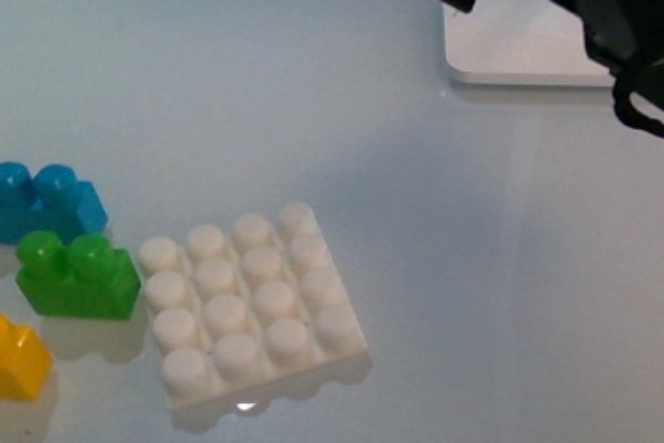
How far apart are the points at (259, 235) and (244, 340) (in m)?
0.091
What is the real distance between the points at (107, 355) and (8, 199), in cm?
13.3
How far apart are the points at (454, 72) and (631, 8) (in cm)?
45.7
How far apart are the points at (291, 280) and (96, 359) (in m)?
0.140
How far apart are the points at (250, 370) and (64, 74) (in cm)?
40.0
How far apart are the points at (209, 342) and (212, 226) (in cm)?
9.7
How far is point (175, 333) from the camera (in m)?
0.462
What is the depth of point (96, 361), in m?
0.490
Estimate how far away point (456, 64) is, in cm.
67.4
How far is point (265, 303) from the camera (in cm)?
48.6
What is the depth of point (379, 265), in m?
0.524
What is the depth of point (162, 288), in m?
0.485
